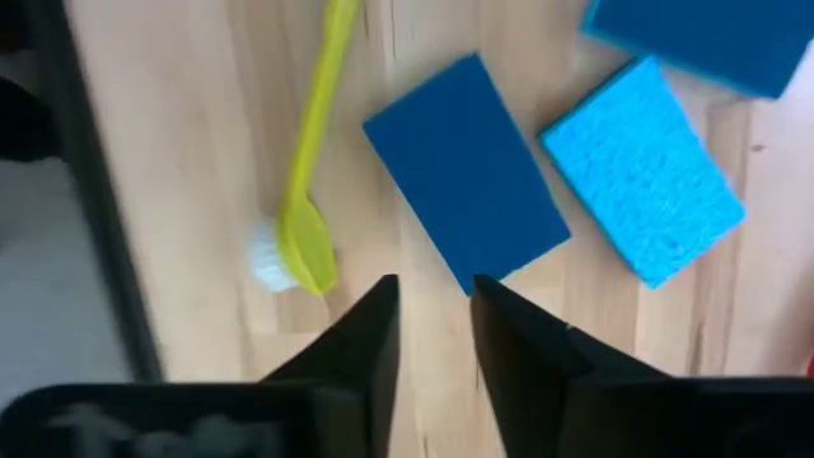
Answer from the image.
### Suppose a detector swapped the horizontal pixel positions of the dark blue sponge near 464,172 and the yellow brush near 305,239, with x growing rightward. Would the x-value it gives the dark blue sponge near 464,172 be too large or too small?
too small

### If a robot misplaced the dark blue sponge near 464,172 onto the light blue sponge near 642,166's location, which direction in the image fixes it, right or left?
left

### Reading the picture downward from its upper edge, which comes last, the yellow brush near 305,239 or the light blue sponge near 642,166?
the yellow brush

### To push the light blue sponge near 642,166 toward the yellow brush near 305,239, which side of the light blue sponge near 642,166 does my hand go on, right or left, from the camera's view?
right

